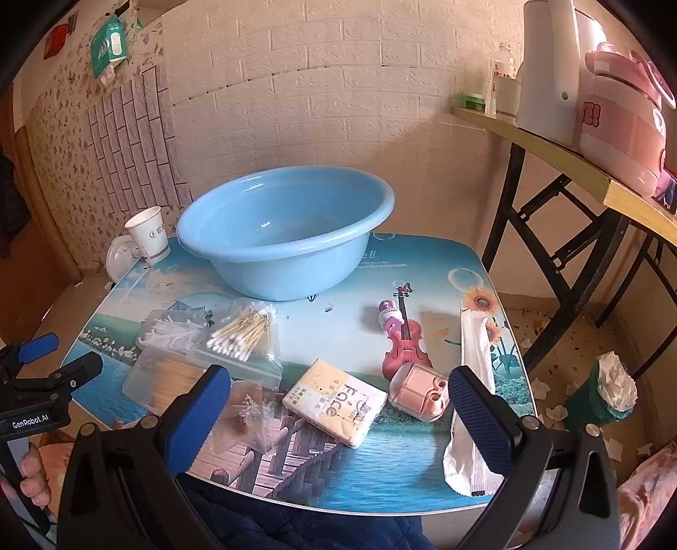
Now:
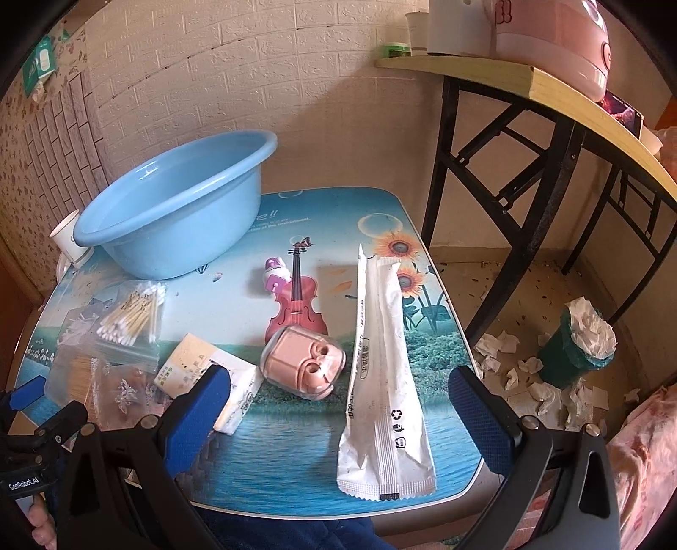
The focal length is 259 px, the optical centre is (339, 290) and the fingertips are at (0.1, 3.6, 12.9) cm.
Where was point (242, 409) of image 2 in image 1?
[369, 427]
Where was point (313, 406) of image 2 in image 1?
[424, 427]
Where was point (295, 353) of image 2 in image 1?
[422, 385]
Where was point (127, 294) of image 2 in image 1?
[243, 311]
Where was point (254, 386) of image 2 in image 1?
[381, 409]
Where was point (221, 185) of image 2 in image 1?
[356, 236]
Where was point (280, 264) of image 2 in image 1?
[394, 307]
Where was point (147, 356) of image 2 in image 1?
[268, 373]
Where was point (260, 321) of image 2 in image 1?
[376, 354]
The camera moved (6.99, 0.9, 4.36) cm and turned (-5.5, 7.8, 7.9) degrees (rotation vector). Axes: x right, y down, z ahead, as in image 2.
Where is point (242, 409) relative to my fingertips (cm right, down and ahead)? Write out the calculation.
Same point in image 1: (369, 427)
Lens distortion: too large to triangulate
Estimated depth: about 13.9 cm
Right of the camera: about -5.9 cm
Down from the camera: about 7.3 cm
Offset = (right, down, depth) - fingertips = (-5.9, 7.3, 13.9) - (0.1, 3.6, 12.9) = (-6.0, 3.7, 1.0) cm
Between the fingers? no
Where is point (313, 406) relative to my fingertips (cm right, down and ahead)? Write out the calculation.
Same point in image 1: (424, 427)
Lens distortion: too large to triangulate
Estimated depth: about 14.8 cm
Right of the camera: about -1.6 cm
Down from the camera: about 7.2 cm
Offset = (right, down, depth) - fingertips = (-1.6, 7.2, 14.8) - (0.1, 3.6, 12.9) = (-1.7, 3.6, 1.9) cm
Between the fingers? no
